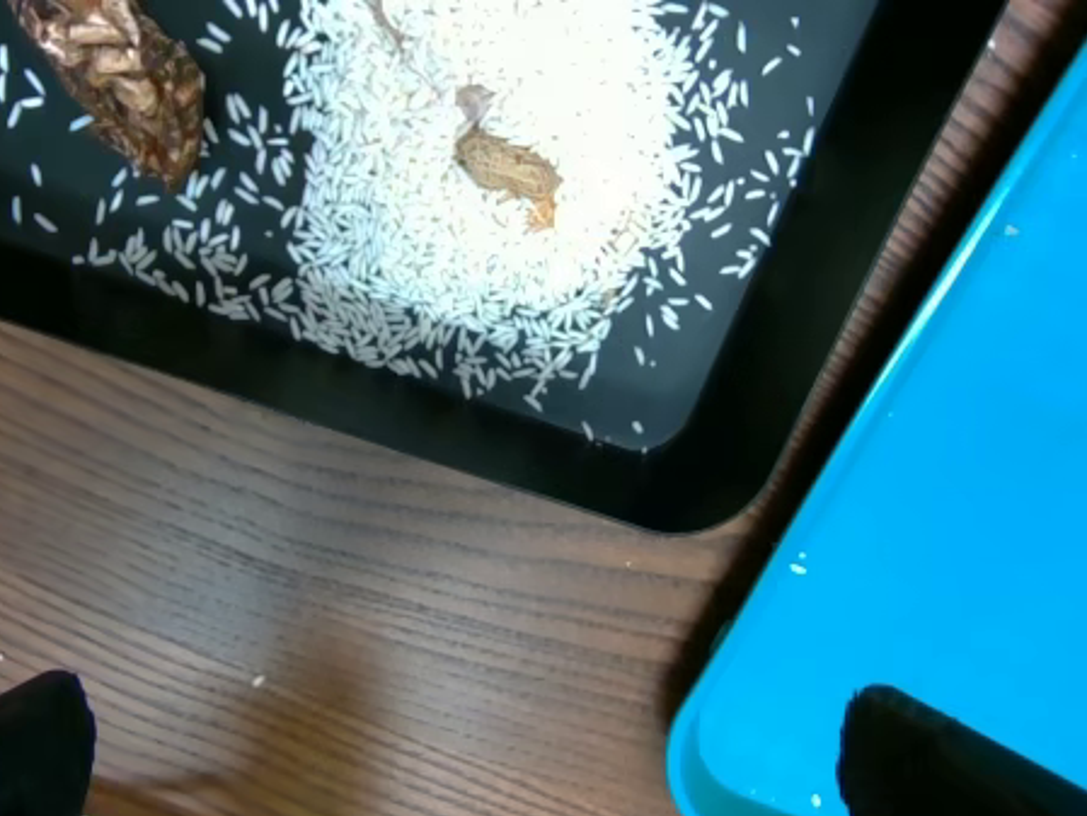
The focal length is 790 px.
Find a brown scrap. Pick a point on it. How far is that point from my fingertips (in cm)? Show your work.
Where the fingertips would meet: at (462, 716), depth ~ 9.5 cm
Brown scrap: at (131, 76), depth ~ 18.1 cm
Forward = object depth - fingertip depth = 18.1 - 9.5 = 8.6 cm
Right of the fingertips ~ -7.8 cm
Down from the fingertips ~ -11.8 cm
Total distance = sqrt(forward**2 + right**2 + down**2) = sqrt(8.6**2 + (-7.8)**2 + (-11.8)**2) = 16.6 cm
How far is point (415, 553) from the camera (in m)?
0.253
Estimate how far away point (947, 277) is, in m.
0.217
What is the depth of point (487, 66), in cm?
20.4
